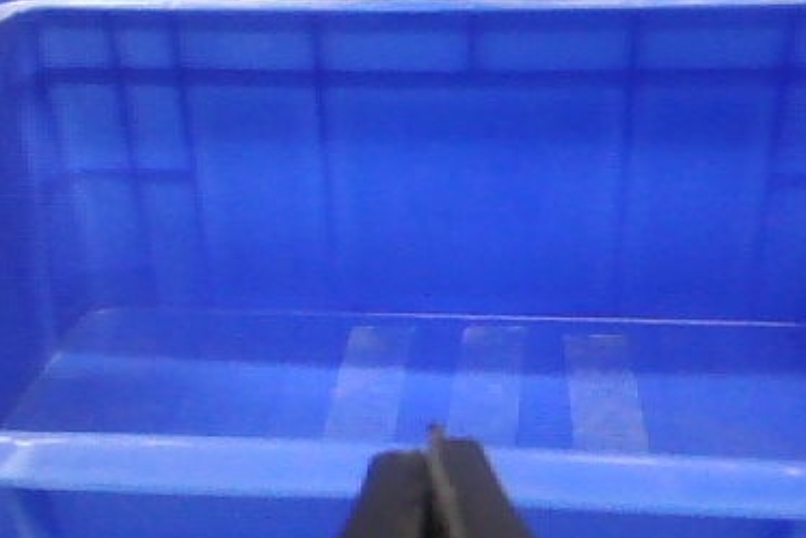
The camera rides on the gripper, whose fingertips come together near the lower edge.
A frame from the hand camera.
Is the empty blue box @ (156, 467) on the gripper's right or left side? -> left
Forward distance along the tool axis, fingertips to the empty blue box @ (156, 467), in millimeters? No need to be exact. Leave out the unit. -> 64
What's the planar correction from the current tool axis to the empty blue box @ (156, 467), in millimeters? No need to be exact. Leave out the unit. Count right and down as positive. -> [-48, 34]
